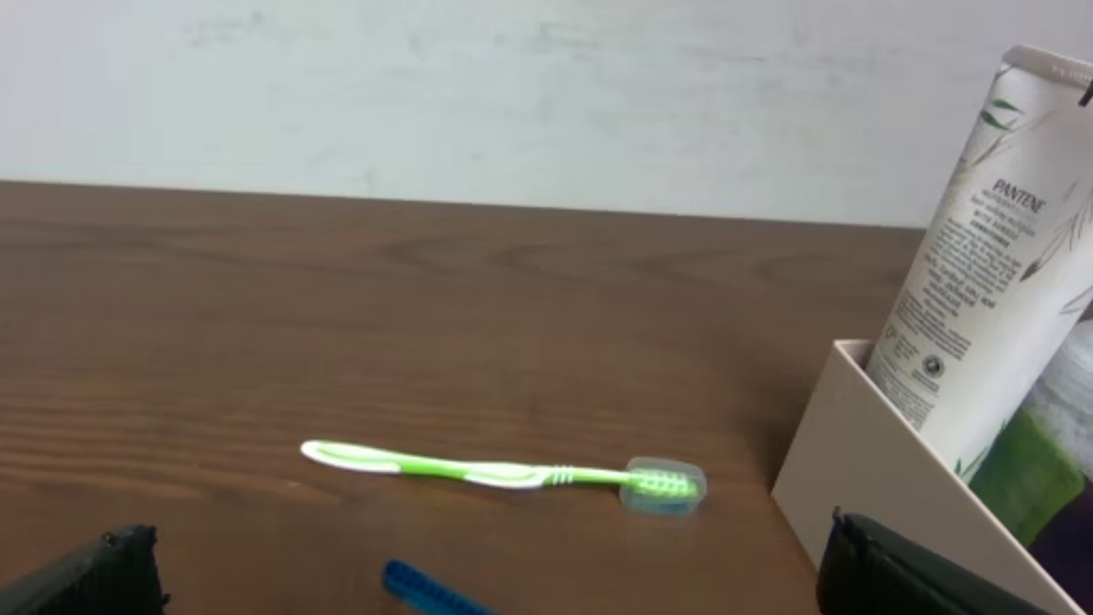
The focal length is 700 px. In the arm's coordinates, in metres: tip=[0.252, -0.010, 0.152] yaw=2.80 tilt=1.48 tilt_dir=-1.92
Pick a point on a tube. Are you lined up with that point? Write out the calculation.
Tube: at (1049, 201)
Where the gripper would land if lowered vertically: below the image
Error right in the image ~ 0.178 m
Error up in the image ~ 0.138 m
Image right, in the arm's axes = (cos(yaw), sin(yaw)) = (cos(2.80), sin(2.80)) = (-0.942, 0.335)
Image up, in the arm's axes = (-sin(yaw), cos(yaw)) = (-0.335, -0.942)
Move = error right * image right + error up * image up = 0.178 * (-0.942, 0.335) + 0.138 * (-0.335, -0.942) = (-0.214, -0.070) m
Target = tip + move = (0.252, -0.010) + (-0.214, -0.070) = (0.038, -0.080) m
Length of the move = sqrt((-0.214)**2 + (-0.070)**2) = 0.225 m
Lined up (within 0.02 m)? 0.225 >= 0.02, so no
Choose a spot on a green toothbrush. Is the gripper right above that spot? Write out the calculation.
Green toothbrush: at (664, 487)
Where the gripper would land if lowered vertically: below the image
Error right in the image ~ 0.099 m
Error up in the image ~ 0.164 m
Image right, in the arm's axes = (cos(yaw), sin(yaw)) = (cos(2.80), sin(2.80)) = (-0.942, 0.335)
Image up, in the arm's axes = (-sin(yaw), cos(yaw)) = (-0.335, -0.942)
Move = error right * image right + error up * image up = 0.099 * (-0.942, 0.335) + 0.164 * (-0.335, -0.942) = (-0.148, -0.121) m
Target = tip + move = (0.252, -0.010) + (-0.148, -0.121) = (0.104, -0.131) m
Length of the move = sqrt((-0.148)**2 + (-0.121)**2) = 0.191 m
Lined up (within 0.02 m)? 0.191 >= 0.02, so no
